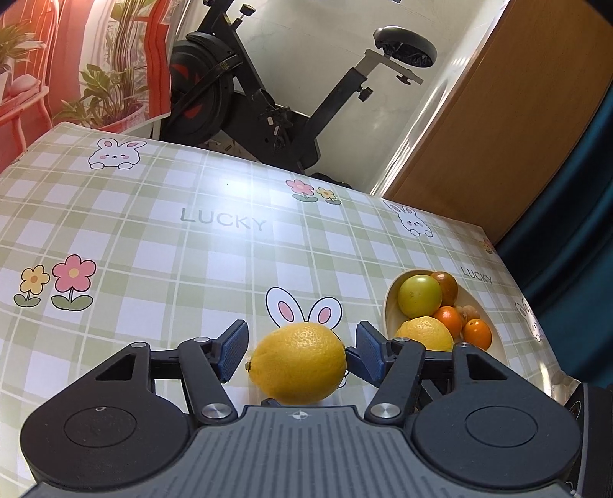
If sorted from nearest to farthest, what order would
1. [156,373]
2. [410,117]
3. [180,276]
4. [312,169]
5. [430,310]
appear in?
1. [156,373]
2. [180,276]
3. [430,310]
4. [410,117]
5. [312,169]

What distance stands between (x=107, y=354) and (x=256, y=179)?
0.886ft

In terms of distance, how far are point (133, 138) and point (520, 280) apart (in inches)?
32.90

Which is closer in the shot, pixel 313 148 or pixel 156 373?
pixel 156 373

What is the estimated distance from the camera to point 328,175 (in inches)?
52.91

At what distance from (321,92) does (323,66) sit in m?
0.123

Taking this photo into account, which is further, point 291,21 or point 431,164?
point 291,21

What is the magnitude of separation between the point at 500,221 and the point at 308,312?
0.598 metres

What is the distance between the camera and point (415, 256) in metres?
0.374

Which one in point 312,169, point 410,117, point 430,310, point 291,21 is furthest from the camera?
point 312,169

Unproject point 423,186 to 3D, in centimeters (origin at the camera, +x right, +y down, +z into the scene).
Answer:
(28.5, -16.8, 60.2)

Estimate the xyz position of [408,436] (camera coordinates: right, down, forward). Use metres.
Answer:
(0.024, 0.040, 0.052)

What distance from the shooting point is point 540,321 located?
450mm

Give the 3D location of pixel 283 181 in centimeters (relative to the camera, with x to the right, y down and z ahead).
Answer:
(-2.2, -10.5, 37.6)

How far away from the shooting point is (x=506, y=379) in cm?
6.1

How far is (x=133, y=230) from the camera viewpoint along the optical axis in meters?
0.229

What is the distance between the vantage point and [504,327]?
13.73 inches

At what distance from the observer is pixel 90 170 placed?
25.2 centimetres

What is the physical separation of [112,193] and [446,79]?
2.824 feet

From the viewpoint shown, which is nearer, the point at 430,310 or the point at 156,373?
the point at 156,373

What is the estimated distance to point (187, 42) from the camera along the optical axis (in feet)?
2.531

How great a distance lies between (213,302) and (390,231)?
0.891ft

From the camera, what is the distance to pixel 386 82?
3.315 feet
